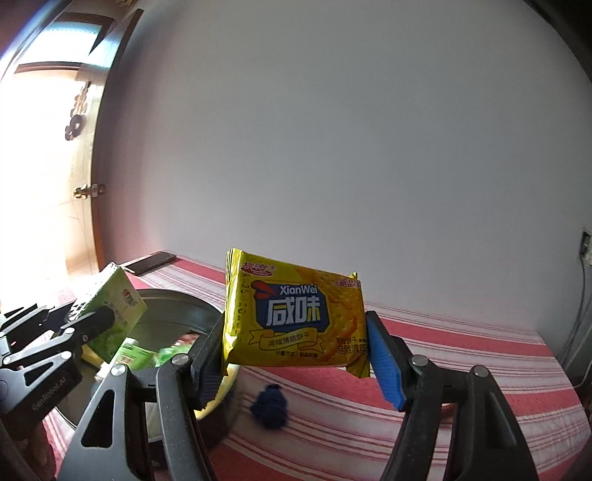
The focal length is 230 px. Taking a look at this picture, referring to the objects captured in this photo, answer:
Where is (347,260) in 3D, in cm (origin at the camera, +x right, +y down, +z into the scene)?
(9.6, 1.1, 44.6)

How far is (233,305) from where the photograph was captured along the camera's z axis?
86 millimetres

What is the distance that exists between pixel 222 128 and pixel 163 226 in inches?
14.14

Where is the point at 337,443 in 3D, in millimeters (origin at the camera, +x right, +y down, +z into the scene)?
(37, 180, 161)

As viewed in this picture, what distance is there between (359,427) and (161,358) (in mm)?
209

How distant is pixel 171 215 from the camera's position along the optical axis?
599 millimetres

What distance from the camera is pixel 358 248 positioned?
432mm

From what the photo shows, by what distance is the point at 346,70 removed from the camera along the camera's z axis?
1.102 feet

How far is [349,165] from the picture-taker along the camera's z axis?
1.299 feet

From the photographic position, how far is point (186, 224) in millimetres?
582

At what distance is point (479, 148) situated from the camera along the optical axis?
28.9 centimetres

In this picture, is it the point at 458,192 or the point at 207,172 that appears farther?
the point at 207,172

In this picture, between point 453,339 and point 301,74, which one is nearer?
point 453,339

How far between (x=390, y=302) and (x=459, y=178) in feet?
0.924

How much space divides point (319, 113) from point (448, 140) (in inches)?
9.95

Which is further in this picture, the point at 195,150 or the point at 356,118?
the point at 195,150

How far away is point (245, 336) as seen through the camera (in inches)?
3.18

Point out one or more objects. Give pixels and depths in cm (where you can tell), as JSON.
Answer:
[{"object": "yellow biscuit packet", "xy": [296, 318], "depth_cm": 9.1}, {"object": "striped cloth", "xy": [493, 345]}]
